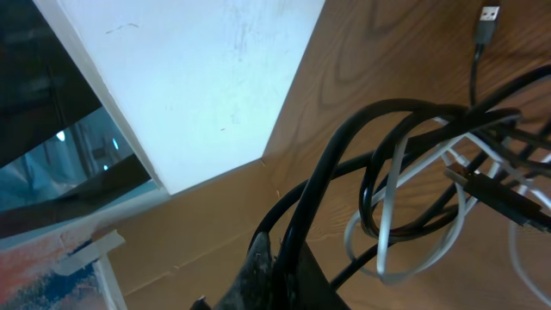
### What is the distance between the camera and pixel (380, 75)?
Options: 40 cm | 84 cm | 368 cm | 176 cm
40 cm

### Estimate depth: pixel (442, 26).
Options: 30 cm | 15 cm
30 cm

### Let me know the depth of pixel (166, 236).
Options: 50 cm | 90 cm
90 cm

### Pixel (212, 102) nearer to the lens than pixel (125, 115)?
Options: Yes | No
No

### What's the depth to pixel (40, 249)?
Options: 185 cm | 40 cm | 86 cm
86 cm

